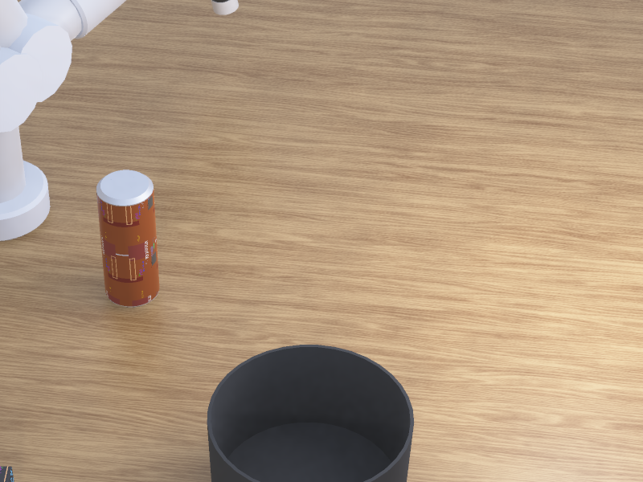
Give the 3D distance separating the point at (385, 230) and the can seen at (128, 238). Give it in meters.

Straight-line distance, the point at (385, 230) to the can seen at (128, 238): 0.29 m.

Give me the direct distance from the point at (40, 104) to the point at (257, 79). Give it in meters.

Between the point at (40, 104) and the point at (257, 79), the distance is 0.25 m.

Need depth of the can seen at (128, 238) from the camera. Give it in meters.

The can seen at (128, 238) is at a depth of 1.44 m.

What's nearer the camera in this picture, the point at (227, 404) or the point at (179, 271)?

Between the point at (227, 404) and the point at (179, 271), the lens is nearest to the point at (227, 404).

